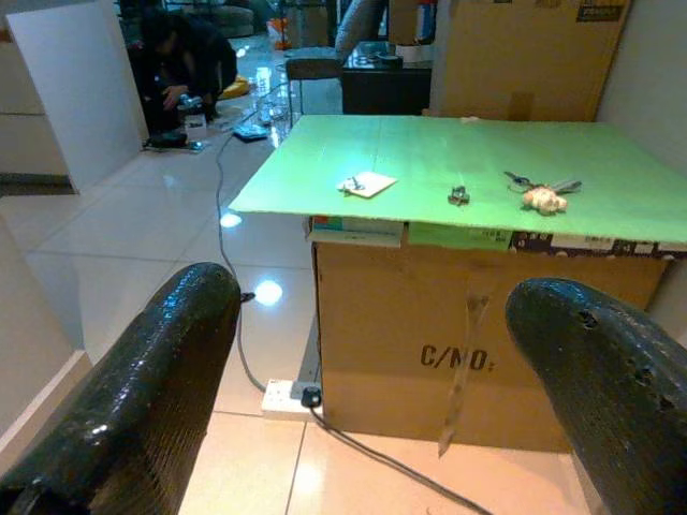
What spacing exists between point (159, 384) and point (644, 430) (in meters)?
0.073

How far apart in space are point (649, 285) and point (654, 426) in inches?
26.65

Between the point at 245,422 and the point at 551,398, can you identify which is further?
the point at 245,422

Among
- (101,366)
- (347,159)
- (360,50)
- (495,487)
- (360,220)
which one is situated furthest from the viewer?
(360,50)

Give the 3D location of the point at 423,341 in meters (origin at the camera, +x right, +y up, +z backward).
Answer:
(0.135, -0.141, -0.721)

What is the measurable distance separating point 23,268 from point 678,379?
1033mm

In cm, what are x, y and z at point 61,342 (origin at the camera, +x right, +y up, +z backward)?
(-61.9, -18.8, -95.0)

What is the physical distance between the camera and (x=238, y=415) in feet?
3.082

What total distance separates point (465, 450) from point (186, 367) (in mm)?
919

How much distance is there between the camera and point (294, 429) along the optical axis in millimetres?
909

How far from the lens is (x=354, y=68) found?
123.7 cm

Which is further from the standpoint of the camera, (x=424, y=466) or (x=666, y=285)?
(x=424, y=466)

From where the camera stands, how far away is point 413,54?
126.7 cm

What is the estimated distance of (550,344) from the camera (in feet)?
0.289

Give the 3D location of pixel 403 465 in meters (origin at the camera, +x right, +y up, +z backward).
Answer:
(0.118, -0.406, -0.843)

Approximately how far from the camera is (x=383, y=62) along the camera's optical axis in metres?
1.280

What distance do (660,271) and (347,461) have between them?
633 millimetres

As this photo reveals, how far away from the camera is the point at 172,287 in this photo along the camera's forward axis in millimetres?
86

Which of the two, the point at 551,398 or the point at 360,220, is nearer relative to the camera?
the point at 551,398

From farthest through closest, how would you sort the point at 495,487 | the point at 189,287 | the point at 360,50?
the point at 360,50, the point at 495,487, the point at 189,287

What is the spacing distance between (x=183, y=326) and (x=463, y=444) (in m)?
0.921

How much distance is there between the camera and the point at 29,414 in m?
0.864

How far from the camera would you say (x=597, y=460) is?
0.076m
